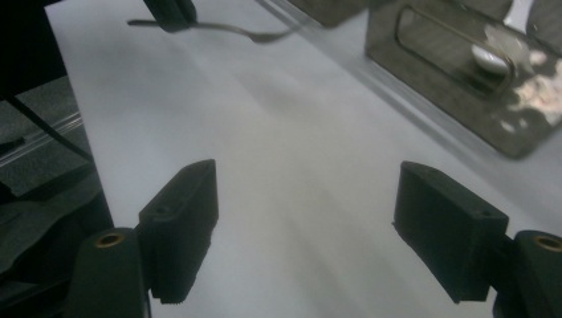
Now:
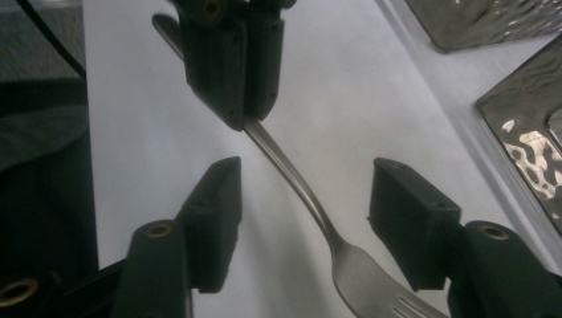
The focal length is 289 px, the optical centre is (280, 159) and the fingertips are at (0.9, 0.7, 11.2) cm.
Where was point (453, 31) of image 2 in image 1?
[329, 10]
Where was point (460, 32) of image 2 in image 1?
[334, 9]
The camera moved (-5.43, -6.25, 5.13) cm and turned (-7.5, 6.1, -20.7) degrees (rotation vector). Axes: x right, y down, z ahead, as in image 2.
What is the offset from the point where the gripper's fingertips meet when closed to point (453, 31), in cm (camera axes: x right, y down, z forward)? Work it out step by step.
In image 1: (329, 10)
Lens distortion: small
With the camera's turn undone = (329, 10) rotated by (7.5, -6.1, 20.7) degrees = (360, -13)
Parallax in x = 360 − 453 = -93 px
Pixels from centre = 360 − 280 = 80 px
Depth = (focal length × move right − pixels from centre × move ahead) ÷ parallax = (289 × (-5.43) − 80 × 5.13) ÷ (-93) = (-1569.27 − 410.4) ÷ (-93) = -1979.67 ÷ (-93) = 21.3 cm
Right of the camera ≈ 12.9 cm
Down from the camera ≈ -9.5 cm
Offset = (right, down, depth) − fingertips = (12.9, -9.5, 21.3) − (0.9, 0.7, 11.2) = (12.0, -10.2, 10.1) cm
Between the fingers? no
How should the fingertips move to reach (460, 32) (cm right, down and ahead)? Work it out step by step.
In image 1: (334, 9)
Lens distortion: small
With the camera's turn undone = (334, 9) rotated by (7.5, -6.1, 20.7) degrees = (365, -12)
Parallax in x = 365 − 460 = -95 px
Pixels from centre = 365 − 280 = 85 px
Depth = (focal length × move right − pixels from centre × move ahead) ÷ parallax = (289 × (-5.43) − 85 × 5.13) ÷ (-95) = (-1569.27 − 436.05) ÷ (-95) = -2005.32 ÷ (-95) = 21.1 cm
Right of the camera = (x − centre x) × depth ÷ focal length = (460 − 280) × 21.1 ÷ 289 = 13.1 cm
Down from the camera = (y − centre y) × depth ÷ focal length = (32 − 159) × 21.1 ÷ 289 = -9.3 cm
Offset = (right, down, depth) − fingertips = (13.1, -9.3, 21.1) − (0.9, 0.7, 11.2) = (12.2, -10.0, 9.9) cm
Between the fingers? no
